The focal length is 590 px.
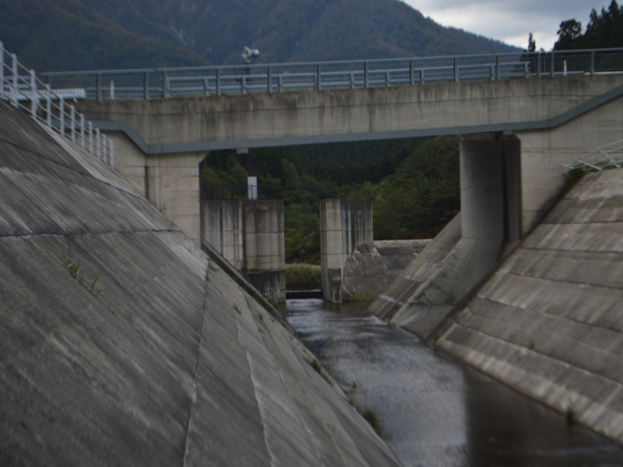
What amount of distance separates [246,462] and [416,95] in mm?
17895

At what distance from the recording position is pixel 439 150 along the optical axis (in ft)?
260

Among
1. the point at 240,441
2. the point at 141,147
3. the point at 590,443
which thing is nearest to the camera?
the point at 240,441

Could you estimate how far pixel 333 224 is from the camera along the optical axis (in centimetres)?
3398

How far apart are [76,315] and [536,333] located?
12364 millimetres

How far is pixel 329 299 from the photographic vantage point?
3402cm

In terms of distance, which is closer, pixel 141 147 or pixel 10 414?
pixel 10 414

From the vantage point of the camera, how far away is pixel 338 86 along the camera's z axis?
19.6 metres

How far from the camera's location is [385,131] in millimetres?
19434

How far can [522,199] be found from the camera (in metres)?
19.5

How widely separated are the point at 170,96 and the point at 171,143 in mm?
1559

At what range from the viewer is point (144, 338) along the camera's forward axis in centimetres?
386

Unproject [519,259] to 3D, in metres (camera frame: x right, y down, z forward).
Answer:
(6.44, 0.80, 18.23)

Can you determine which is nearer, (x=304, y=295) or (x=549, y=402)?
(x=549, y=402)

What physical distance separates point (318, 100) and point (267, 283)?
49.5 ft

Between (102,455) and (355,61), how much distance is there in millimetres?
19010

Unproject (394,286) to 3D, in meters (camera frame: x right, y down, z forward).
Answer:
(3.85, 2.45, 27.29)

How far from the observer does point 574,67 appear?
2059 centimetres

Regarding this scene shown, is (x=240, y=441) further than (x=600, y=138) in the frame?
No

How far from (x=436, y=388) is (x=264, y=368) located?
9.15 m

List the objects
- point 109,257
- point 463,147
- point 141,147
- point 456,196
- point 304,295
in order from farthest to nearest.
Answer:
point 456,196, point 304,295, point 463,147, point 141,147, point 109,257

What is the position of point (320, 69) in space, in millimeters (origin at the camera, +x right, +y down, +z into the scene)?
(292, -5386, 19514)

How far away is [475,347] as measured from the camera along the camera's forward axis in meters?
16.2
